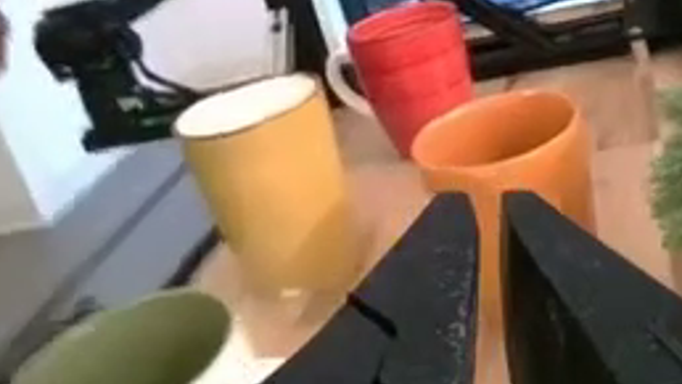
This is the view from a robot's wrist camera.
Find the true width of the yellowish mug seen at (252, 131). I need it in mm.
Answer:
In reality, the yellowish mug seen at (252, 131) is 80 millimetres wide.
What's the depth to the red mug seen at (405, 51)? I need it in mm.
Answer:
Looking through the camera, the red mug seen at (405, 51) is about 625 millimetres away.
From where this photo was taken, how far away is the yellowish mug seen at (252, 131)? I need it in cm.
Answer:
The yellowish mug seen at (252, 131) is at a depth of 48.1 centimetres.
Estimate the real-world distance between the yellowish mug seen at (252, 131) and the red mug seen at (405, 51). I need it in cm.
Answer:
The red mug seen at (405, 51) lies at a distance from the yellowish mug seen at (252, 131) of about 17.5 centimetres.
